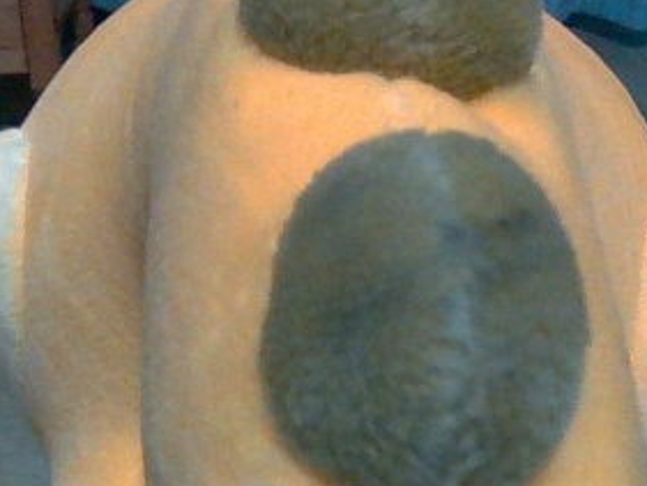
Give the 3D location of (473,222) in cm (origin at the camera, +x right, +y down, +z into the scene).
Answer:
(1.0, -0.1, 6.1)

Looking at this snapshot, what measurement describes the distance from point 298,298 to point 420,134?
0.014m

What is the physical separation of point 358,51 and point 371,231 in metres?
0.015

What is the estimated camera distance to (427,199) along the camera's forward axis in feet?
0.202

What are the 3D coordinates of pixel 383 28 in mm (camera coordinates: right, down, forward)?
(4, -16, 67)

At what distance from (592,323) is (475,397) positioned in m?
0.014

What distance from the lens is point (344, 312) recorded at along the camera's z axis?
6.1cm

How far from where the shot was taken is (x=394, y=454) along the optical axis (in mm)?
59

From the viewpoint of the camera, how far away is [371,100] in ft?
0.220

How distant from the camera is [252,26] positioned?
0.072 meters

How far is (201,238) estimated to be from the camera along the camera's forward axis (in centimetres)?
6.9

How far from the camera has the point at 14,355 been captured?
135mm

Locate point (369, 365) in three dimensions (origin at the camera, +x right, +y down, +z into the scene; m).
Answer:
(0.003, 0.008, 0.059)

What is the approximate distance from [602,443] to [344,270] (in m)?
0.022

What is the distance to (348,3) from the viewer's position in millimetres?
67

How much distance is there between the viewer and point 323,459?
0.062 meters
